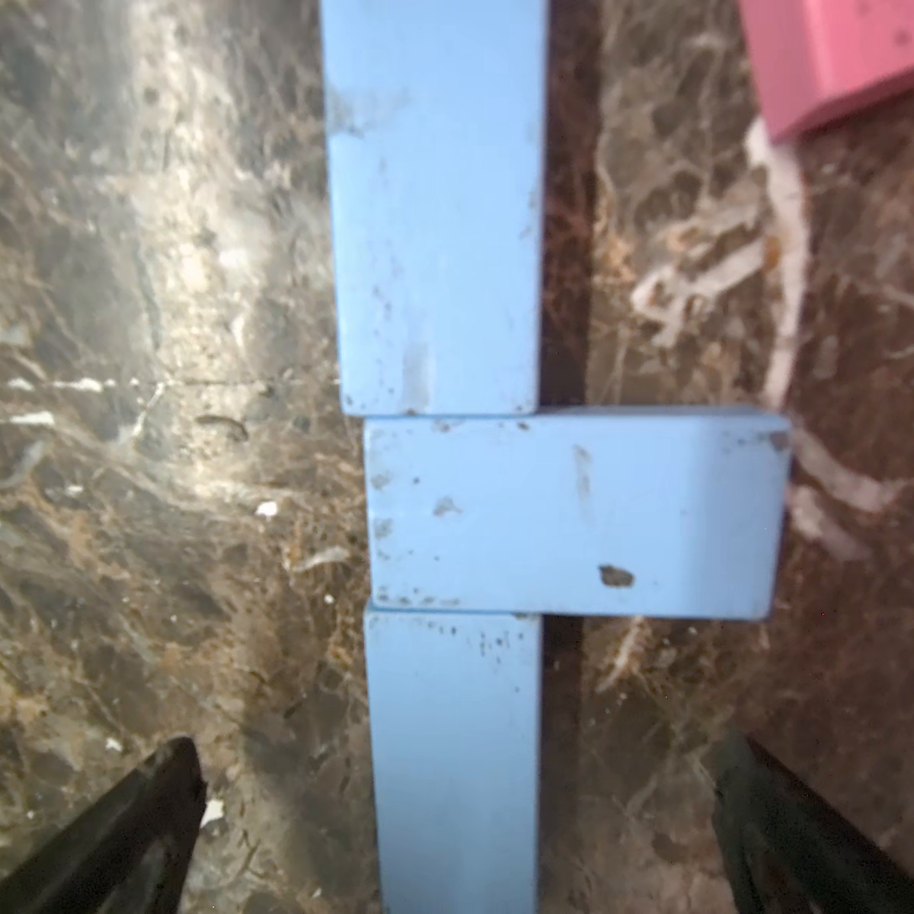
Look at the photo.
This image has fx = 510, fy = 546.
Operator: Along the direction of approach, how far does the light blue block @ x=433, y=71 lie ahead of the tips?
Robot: Something like 1.6 cm.
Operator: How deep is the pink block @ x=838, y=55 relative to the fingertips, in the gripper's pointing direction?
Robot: Roughly 1.1 cm ahead of the tips.
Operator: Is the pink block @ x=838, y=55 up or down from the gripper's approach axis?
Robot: In the tool frame, pointing straight at the pink block @ x=838, y=55 requires the gripper to move up.
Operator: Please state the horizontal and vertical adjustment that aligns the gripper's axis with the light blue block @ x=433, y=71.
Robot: Go 0.3 cm to the left and 10.1 cm up.
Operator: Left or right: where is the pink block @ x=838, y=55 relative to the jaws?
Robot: Right for the pink block @ x=838, y=55.
